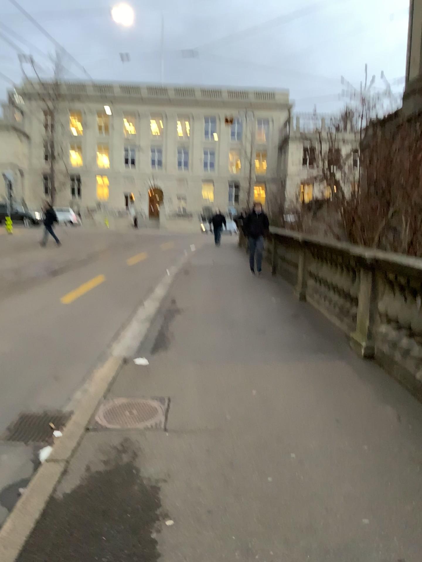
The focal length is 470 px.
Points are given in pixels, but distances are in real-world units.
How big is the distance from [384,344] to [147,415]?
2.47 metres

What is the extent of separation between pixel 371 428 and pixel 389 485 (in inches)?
27.2

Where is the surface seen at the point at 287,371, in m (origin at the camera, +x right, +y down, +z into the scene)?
(0.74, 0.91, 4.40)

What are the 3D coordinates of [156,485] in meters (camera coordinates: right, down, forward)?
(-0.29, 1.15, 2.53)

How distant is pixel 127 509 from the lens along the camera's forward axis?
2.32m

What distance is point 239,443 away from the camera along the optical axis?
3.00m

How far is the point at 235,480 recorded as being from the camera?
8.46 ft

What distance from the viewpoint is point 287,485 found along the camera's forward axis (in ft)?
8.35

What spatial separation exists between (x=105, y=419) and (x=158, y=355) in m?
1.53

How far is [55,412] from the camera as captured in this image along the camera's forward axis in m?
3.72

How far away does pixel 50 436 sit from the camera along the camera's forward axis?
10.6ft

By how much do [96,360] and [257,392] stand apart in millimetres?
1960

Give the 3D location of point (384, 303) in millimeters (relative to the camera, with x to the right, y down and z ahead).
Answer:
(1727, 279, 4602)

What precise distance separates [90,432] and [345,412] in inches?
72.7

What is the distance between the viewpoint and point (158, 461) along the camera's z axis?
2783 millimetres

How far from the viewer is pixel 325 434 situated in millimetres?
3129

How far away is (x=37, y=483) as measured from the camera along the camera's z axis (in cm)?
251
